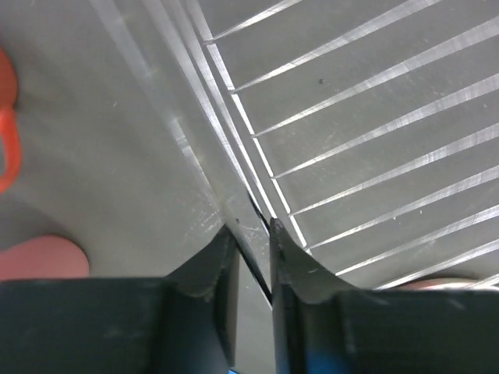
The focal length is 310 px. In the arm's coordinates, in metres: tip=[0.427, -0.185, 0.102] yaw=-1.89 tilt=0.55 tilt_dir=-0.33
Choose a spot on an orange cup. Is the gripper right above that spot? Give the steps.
Orange cup: at (6, 133)
Where the gripper would land: (255, 179)
Error right in the picture ≈ -0.149 m
Error up in the picture ≈ 0.041 m
Picture right, in the arm's axes = (cos(yaw), sin(yaw)) = (cos(-1.89), sin(-1.89)) = (-0.314, -0.949)
Picture up, in the arm's axes = (-sin(yaw), cos(yaw)) = (0.949, -0.314)
Move = error right × picture right + error up × picture up = -0.149 × (-0.314, -0.949) + 0.041 × (0.949, -0.314) = (0.086, 0.129) m
New position = tip + move = (0.427, -0.185) + (0.086, 0.129) = (0.513, -0.056) m
Distance to move = √(0.086² + 0.129²) = 0.155 m
Lined up (within 0.02 m)? 0.155 ≥ 0.02, so no
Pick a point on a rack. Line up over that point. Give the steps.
Rack: at (214, 114)
Where the gripper would land: (255, 179)
Error right in the picture ≈ -0.028 m
Error up in the picture ≈ 0.048 m
Picture right, in the arm's axes = (cos(yaw), sin(yaw)) = (cos(-1.89), sin(-1.89)) = (-0.314, -0.949)
Picture up, in the arm's axes = (-sin(yaw), cos(yaw)) = (0.949, -0.314)
Move = error right × picture right + error up × picture up = -0.028 × (-0.314, -0.949) + 0.048 × (0.949, -0.314) = (0.054, 0.011) m
New position = tip + move = (0.427, -0.185) + (0.054, 0.011) = (0.481, -0.174) m
Distance to move = √(0.054² + 0.011²) = 0.055 m
Already lined up (within 0.02 m)? 0.055 ≥ 0.02, so no
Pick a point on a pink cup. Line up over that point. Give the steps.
Pink cup: at (39, 258)
Where the gripper would land: (255, 179)
Error right in the picture ≈ -0.147 m
Error up in the picture ≈ -0.042 m
Picture right, in the arm's axes = (cos(yaw), sin(yaw)) = (cos(-1.89), sin(-1.89)) = (-0.314, -0.949)
Picture up, in the arm's axes = (-sin(yaw), cos(yaw)) = (0.949, -0.314)
Move = error right × picture right + error up × picture up = -0.147 × (-0.314, -0.949) + (-0.042) × (0.949, -0.314) = (0.006, 0.153) m
New position = tip + move = (0.427, -0.185) + (0.006, 0.153) = (0.433, -0.032) m
Distance to move = √(0.006² + 0.153²) = 0.153 m
Already lined up (within 0.02 m)? 0.153 ≥ 0.02, so no
